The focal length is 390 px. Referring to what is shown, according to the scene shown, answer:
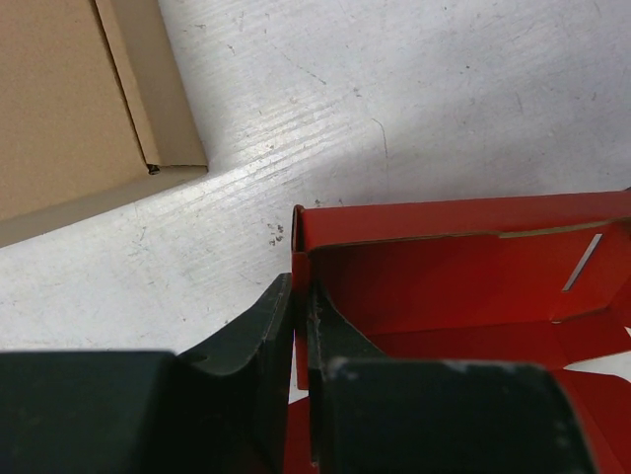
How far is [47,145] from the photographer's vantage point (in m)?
0.135

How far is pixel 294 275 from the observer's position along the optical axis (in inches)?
5.15

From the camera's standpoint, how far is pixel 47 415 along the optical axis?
3.1cm

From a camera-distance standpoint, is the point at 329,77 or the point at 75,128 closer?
the point at 75,128

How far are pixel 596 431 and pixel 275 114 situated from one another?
0.640 ft

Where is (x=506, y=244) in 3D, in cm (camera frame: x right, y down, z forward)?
(7.9, 0.1, 15.8)

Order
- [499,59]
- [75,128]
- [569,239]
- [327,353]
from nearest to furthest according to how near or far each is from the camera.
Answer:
[327,353], [75,128], [569,239], [499,59]

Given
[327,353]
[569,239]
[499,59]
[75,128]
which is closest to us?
[327,353]

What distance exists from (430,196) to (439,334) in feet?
0.226

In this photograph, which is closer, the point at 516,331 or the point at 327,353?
the point at 327,353

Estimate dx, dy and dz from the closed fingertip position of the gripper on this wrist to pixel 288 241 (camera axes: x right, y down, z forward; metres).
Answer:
(-0.008, -0.017, 0.053)

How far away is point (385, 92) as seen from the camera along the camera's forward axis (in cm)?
18.9

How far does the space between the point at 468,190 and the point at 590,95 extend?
73 mm

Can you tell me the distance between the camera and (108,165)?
136 millimetres

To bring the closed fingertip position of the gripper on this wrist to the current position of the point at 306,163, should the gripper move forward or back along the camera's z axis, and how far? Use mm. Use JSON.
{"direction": "forward", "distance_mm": 46}

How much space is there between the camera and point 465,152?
7.58 inches

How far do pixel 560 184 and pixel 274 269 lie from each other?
0.500 feet

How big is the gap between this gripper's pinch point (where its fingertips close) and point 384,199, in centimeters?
7.4

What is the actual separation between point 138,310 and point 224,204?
0.076 meters

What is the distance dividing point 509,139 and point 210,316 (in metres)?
0.179

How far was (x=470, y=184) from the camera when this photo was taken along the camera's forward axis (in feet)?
0.641

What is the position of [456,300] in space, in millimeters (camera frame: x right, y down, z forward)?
(66, 27, 179)

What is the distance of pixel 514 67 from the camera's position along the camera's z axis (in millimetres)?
185

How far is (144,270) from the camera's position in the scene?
0.679 feet

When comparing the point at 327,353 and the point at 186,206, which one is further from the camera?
the point at 186,206

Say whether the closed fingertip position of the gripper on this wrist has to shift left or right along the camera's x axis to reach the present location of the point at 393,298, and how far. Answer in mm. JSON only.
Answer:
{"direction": "right", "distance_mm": 41}

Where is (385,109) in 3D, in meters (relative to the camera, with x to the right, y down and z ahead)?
(0.036, -0.065, 0.190)
